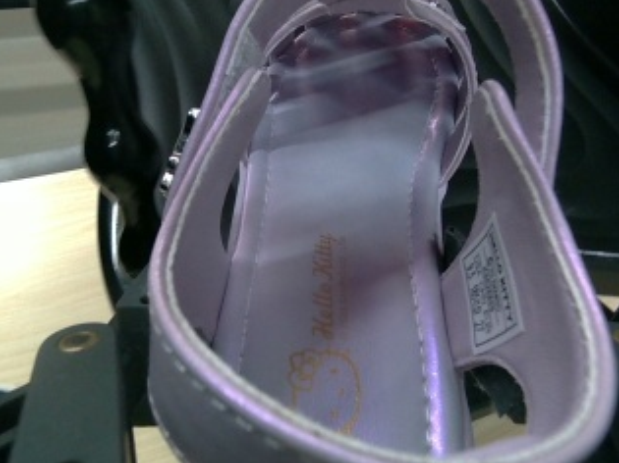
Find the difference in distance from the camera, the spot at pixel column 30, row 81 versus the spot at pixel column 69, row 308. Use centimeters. 121.2
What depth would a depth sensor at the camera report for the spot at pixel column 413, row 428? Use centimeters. 7.2
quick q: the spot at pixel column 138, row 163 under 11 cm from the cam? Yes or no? yes
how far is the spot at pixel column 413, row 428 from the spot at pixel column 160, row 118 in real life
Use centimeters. 16.5
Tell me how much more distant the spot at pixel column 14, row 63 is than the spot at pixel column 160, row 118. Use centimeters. 126.5
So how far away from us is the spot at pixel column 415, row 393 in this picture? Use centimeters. 7.6
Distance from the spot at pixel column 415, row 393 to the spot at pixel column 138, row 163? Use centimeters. 6.8
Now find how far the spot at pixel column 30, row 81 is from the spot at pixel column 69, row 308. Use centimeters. 159.9
